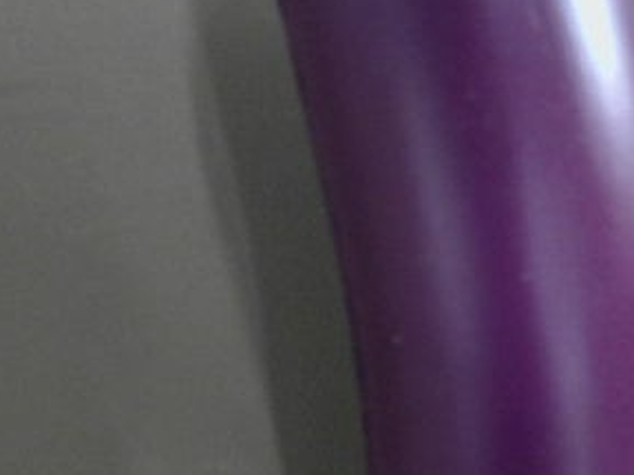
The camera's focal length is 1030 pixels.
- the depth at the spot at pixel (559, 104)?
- Around 0.112 meters.
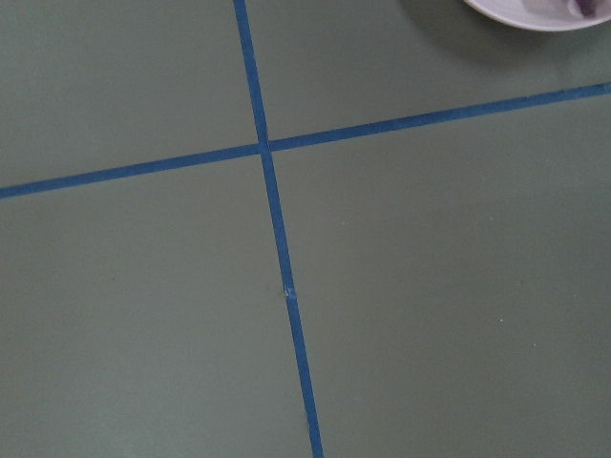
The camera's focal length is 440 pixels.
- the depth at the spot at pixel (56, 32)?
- Around 0.392 meters.
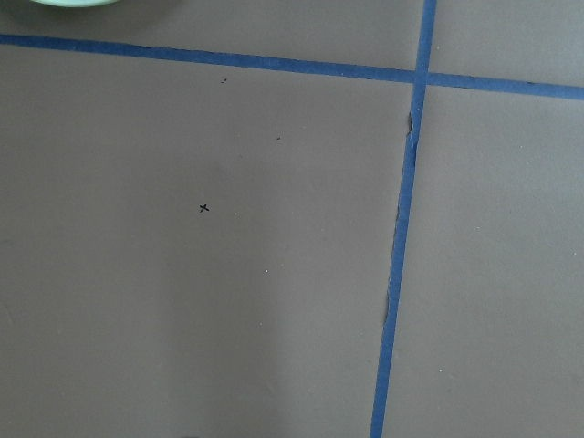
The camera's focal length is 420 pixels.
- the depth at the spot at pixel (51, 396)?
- Around 0.369 meters.
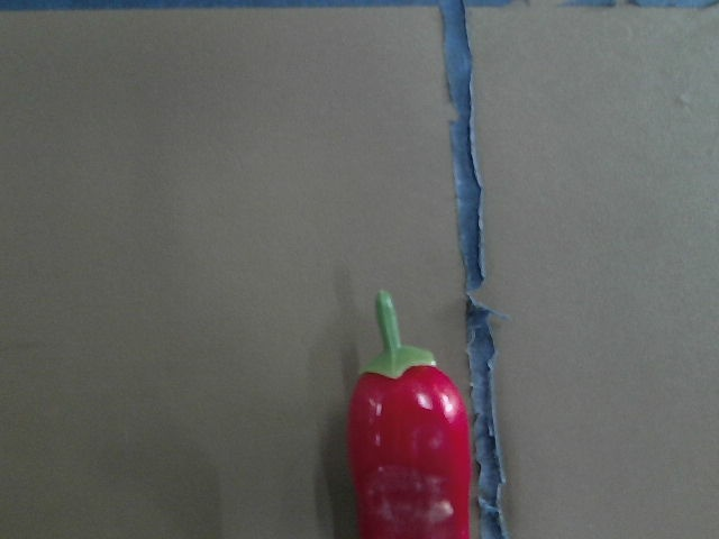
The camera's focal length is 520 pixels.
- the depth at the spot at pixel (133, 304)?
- Around 0.161 meters.
